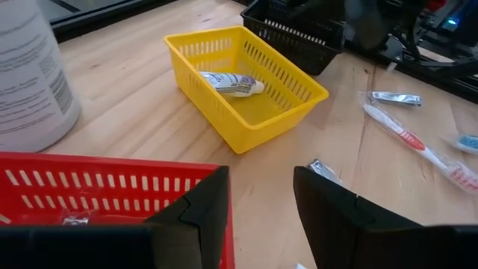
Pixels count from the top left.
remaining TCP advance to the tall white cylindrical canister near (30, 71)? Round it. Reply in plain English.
Projected onto the approach axis, the distance from the fingertips to the tall white cylindrical canister near (30, 71) comes to 7 cm.
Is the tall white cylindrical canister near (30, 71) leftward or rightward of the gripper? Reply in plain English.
With the gripper as reference, the tall white cylindrical canister near (30, 71) sits to the left.
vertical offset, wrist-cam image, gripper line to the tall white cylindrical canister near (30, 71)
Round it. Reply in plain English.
In the wrist view, the vertical jog that puts the tool tip in line with the tall white cylindrical canister near (30, 71) is 4 cm up.
